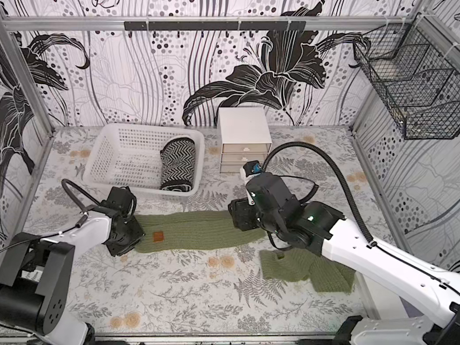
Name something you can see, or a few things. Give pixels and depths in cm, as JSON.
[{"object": "white plastic perforated basket", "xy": [120, 158], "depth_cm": 113.3}, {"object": "black white patterned knit scarf", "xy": [178, 154], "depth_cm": 102.9}]
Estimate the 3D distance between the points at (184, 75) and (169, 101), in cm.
12.3
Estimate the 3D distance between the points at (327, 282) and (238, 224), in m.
0.330
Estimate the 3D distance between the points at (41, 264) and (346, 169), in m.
0.992
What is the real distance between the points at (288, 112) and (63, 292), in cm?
100.2
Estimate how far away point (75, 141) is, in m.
1.204
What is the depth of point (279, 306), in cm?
82.8
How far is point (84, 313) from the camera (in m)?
0.820
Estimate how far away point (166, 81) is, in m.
1.122
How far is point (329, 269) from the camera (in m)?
0.865
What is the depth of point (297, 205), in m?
0.601
